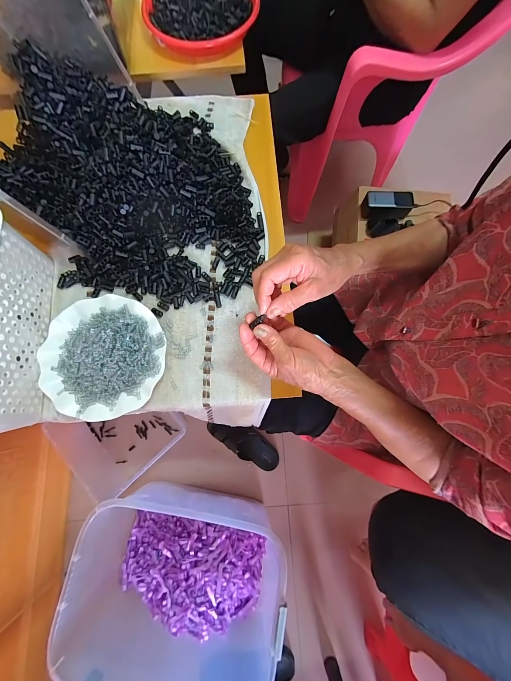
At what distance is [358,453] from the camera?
460 mm

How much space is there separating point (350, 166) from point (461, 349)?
979 mm

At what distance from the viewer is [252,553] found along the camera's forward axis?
72.5cm

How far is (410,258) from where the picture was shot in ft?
1.163

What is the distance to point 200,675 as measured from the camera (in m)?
0.674

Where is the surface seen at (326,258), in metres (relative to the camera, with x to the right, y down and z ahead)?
(0.081, -0.094, 0.294)

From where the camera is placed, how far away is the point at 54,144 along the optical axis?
0.424 metres

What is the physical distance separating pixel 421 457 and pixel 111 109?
2.250 feet

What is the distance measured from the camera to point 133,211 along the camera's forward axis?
1.383 feet

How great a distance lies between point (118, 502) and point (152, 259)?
560 mm

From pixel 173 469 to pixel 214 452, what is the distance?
133 millimetres

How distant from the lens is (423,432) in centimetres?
32.6

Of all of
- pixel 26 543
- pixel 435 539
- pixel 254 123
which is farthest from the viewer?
pixel 26 543

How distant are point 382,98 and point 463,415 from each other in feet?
2.631

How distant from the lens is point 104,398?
373 millimetres

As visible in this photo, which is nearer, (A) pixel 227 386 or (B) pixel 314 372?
(B) pixel 314 372

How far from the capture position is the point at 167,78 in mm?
550

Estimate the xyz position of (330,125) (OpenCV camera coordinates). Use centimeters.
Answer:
(20.0, -57.0, 67.8)

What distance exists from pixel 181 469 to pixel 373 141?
3.808 feet

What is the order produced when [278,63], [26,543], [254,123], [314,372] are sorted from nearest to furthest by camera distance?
[314,372], [254,123], [26,543], [278,63]

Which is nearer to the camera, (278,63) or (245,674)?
(245,674)

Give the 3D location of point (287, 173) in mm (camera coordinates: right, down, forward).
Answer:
(120, -630, 963)

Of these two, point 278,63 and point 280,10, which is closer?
point 280,10
